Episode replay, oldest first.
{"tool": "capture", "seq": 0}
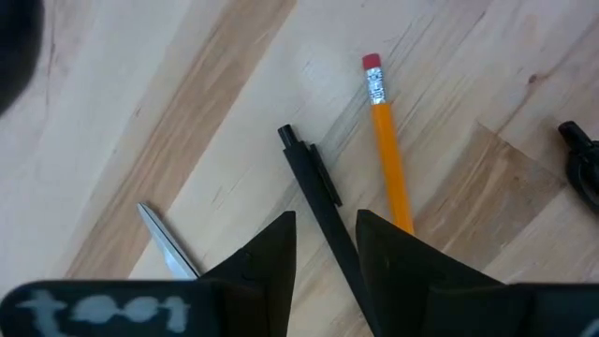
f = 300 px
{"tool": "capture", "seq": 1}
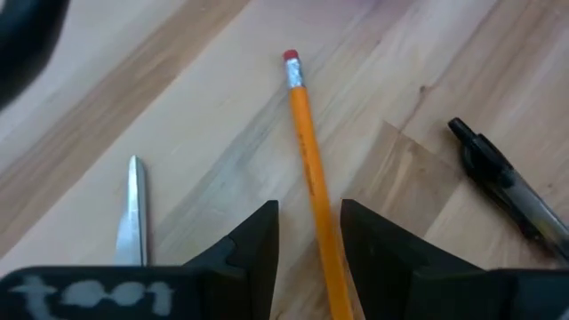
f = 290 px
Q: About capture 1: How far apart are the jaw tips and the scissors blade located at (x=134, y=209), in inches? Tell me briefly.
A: About 2.8in straight-line.
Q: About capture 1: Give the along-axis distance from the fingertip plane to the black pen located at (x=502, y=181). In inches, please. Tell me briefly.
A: Roughly 0.2in ahead of the tips.
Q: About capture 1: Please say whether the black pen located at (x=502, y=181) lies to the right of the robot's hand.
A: Yes.
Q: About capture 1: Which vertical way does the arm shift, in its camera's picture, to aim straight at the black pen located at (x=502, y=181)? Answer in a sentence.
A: Shift up.
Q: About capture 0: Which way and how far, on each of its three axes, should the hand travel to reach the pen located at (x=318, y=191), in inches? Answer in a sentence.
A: You'd move 0.1in left, 0.1in up and 0.9in forward.
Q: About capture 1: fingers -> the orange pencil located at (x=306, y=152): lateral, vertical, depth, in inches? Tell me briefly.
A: 0.1in left, 0.7in up and 0.7in forward, gripper frame.
